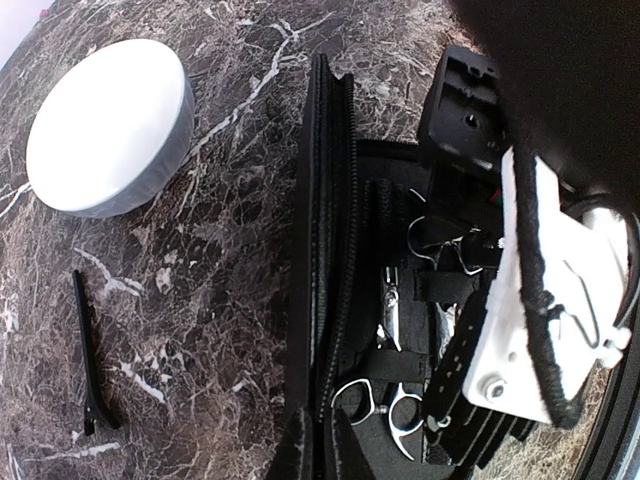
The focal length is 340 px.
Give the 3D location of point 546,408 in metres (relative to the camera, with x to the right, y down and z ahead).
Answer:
(0.062, 0.044, 0.069)

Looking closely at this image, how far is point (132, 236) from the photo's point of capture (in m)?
0.214

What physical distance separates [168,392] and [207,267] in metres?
0.085

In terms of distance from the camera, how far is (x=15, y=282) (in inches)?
8.24

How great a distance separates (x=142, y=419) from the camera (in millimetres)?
186

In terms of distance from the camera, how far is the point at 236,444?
0.182 m

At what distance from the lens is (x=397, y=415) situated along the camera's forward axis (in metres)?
0.176

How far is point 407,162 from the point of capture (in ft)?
0.699

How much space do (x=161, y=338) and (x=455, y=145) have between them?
19.5 cm

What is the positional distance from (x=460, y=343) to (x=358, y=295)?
0.103m

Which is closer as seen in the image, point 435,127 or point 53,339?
point 435,127

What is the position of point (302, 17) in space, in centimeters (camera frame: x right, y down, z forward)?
(-0.8, -19.3, 25.4)

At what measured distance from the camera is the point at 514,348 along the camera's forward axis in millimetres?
74

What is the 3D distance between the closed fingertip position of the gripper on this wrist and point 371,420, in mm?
101

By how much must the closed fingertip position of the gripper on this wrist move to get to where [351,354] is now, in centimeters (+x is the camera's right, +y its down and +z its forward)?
(2.0, 1.0, 9.3)

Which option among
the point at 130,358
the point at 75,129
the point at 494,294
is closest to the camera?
the point at 494,294

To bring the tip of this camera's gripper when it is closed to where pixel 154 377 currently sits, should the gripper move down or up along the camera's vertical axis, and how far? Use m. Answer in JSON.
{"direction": "down", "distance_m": 0.033}

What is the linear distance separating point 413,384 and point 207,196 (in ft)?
0.568

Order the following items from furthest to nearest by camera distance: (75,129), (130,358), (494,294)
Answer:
(130,358) → (75,129) → (494,294)

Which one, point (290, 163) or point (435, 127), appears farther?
point (290, 163)

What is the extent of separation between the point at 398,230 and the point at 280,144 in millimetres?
97

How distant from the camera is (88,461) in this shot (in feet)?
0.584

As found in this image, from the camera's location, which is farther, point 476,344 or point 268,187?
point 268,187

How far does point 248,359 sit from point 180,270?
0.070 meters

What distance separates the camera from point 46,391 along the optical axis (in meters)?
0.190

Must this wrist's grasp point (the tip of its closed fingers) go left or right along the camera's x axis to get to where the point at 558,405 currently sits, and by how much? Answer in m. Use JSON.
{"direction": "right", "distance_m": 0.063}

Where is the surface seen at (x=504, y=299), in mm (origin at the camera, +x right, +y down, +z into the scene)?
(48, 14, 75)
